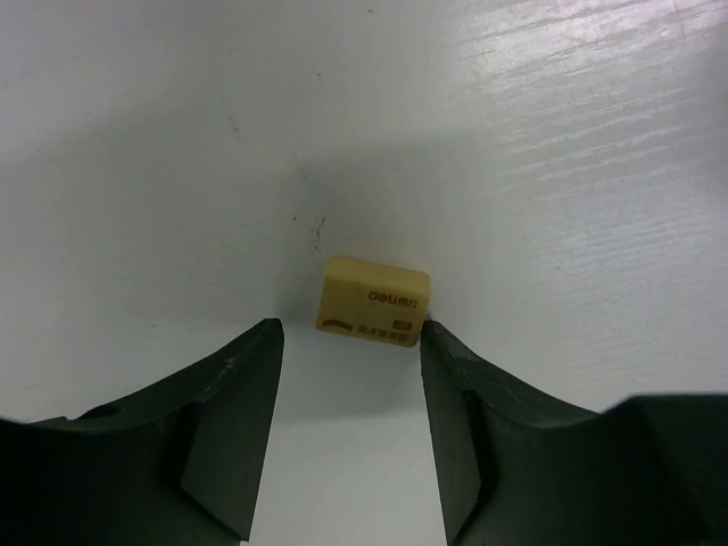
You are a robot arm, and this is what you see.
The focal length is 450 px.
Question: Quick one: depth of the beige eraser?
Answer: 5.2 inches

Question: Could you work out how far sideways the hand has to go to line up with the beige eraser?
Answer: right 0.3 inches

